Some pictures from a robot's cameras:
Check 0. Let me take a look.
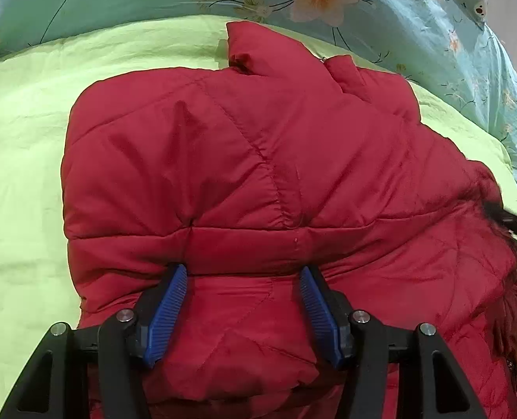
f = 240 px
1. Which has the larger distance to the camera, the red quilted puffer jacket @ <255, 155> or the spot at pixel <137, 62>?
The spot at pixel <137, 62> is the more distant one.
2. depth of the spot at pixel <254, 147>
It's roughly 4.2 in from the lens.
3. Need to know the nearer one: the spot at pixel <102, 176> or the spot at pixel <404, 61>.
The spot at pixel <102, 176>, I think.
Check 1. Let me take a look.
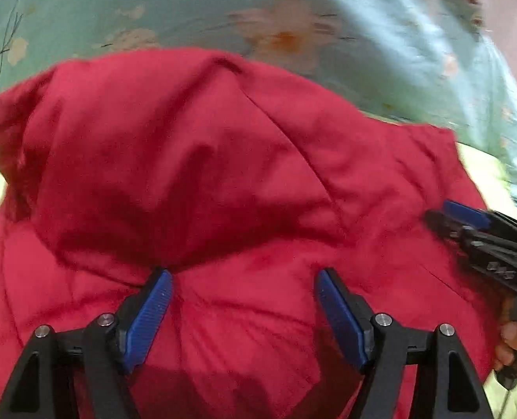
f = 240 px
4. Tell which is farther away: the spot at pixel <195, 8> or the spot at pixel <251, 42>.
The spot at pixel <251, 42> is more distant.
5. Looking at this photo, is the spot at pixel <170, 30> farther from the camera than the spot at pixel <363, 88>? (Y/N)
N
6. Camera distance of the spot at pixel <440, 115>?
Somewhere near 14.0 in.
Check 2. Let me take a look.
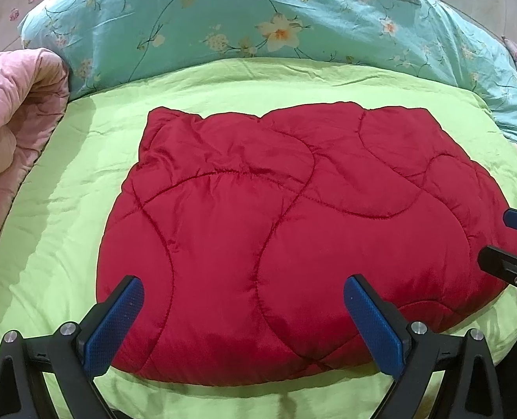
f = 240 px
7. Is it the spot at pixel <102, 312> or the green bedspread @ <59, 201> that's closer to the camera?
I'd say the spot at pixel <102, 312>.
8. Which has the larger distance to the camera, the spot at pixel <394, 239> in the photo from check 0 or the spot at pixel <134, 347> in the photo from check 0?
the spot at pixel <394, 239> in the photo from check 0
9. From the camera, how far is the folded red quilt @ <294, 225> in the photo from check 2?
Estimated at 7.4 in.
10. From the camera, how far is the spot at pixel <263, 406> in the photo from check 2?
That's 6.8 in.
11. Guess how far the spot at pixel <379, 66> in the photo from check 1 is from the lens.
I'd say 10.3 in.
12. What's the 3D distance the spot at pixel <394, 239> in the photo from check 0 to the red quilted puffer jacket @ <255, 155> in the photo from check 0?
My estimate is 3.7 in.
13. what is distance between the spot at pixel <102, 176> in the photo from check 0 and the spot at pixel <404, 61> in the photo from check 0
Estimated: 19.0 in.
